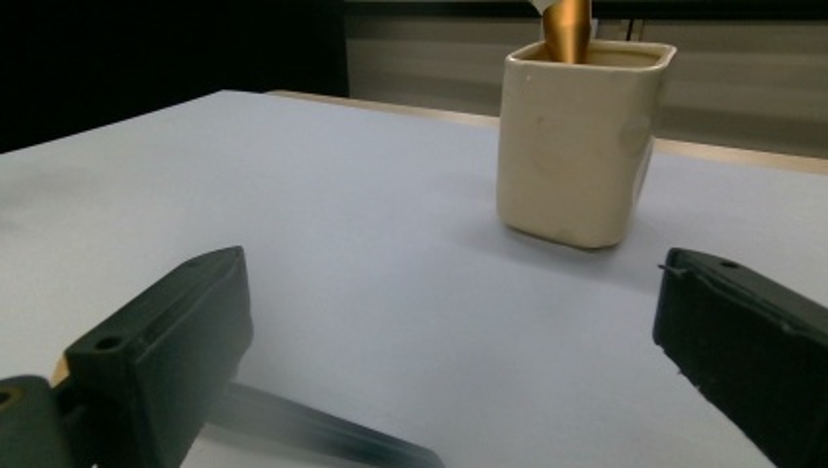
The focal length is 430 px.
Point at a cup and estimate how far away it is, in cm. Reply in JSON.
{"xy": [577, 147], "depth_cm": 22.7}
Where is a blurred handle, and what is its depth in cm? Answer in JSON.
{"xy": [323, 439], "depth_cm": 15.8}
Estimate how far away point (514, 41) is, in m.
1.43
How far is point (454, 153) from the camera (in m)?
0.41
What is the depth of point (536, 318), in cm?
21.5
